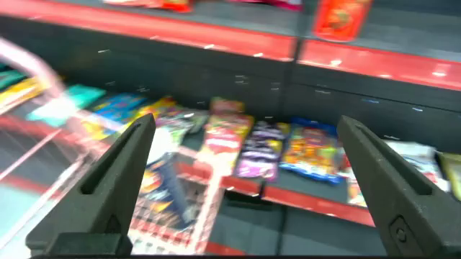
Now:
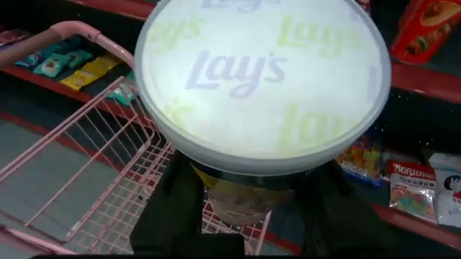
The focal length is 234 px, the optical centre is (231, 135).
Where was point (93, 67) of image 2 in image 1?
[23, 87]
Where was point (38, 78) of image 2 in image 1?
out of view
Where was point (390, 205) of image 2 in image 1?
[349, 200]
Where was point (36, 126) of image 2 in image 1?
out of view
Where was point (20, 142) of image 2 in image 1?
out of view
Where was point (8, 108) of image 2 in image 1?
out of view
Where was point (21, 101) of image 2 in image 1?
out of view
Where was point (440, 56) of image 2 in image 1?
[367, 33]
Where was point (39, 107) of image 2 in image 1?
out of view
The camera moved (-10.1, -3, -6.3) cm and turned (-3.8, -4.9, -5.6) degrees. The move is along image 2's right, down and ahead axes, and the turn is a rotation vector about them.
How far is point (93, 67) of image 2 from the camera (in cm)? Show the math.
In image 1: (23, 87)
Lens distortion: small
Corrected for the turn = (23, 87) rotated by (3.8, 4.9, 5.6) degrees = (59, 56)
Parallax in x = 59 - 93 = -34 px
Pixels from centre = 59 - 231 = -172 px
Depth = (focal length * move right - pixels from centre * move ahead) / parallax = (234 * (-10.1) - (-172) * (-6.3)) / (-34) = (-2363.4 - 1083.6) / (-34) = -3447 / (-34) = 101.4 cm
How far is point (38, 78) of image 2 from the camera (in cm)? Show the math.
In image 1: out of view, so can't triangulate
Estimated depth ≈ 101.4 cm
